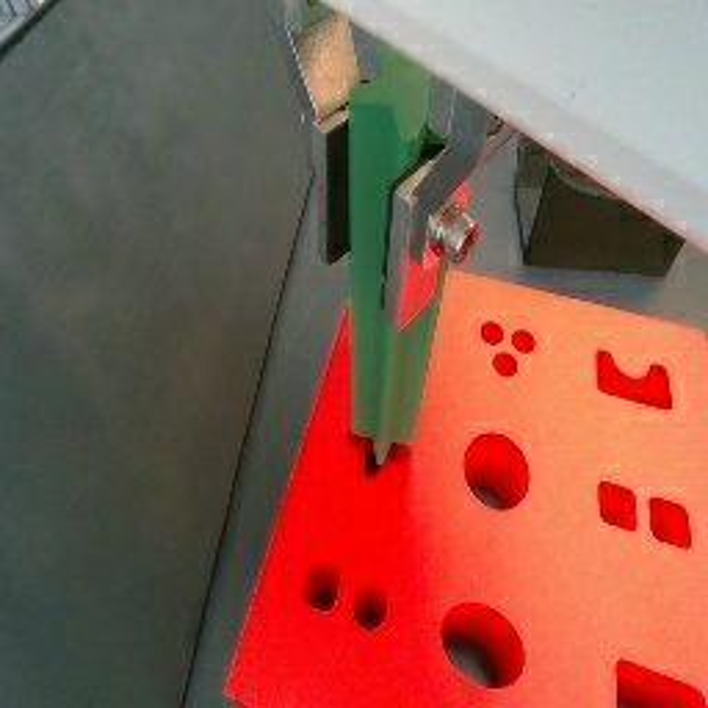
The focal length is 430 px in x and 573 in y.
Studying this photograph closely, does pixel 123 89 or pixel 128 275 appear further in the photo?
pixel 123 89

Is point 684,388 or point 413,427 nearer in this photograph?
point 413,427

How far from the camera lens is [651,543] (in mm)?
215

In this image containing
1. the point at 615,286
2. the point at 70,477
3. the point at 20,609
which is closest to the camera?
the point at 20,609

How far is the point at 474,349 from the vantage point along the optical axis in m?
0.277

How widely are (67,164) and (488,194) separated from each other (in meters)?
0.355

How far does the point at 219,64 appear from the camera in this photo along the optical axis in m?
0.383

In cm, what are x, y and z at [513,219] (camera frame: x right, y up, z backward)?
(15.9, 9.8, -41.1)

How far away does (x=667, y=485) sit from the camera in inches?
9.01

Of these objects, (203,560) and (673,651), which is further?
(203,560)

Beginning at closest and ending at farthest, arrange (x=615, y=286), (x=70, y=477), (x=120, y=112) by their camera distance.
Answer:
(x=70, y=477) → (x=120, y=112) → (x=615, y=286)

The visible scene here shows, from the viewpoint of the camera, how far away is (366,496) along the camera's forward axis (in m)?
0.234

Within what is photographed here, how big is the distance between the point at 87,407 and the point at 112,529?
0.167ft

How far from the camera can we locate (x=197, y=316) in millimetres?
301

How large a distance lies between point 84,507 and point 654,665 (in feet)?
0.906

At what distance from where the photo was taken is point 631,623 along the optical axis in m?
0.198

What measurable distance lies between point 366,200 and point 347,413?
0.143 metres

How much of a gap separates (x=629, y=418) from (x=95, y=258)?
323 mm

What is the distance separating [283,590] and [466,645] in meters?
0.100

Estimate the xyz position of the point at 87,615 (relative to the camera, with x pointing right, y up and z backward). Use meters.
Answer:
(-0.126, -0.095, -0.209)

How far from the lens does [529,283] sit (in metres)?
0.371

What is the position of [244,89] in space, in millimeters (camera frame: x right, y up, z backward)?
(-94, 186, -400)

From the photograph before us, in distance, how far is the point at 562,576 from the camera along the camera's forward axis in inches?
8.26
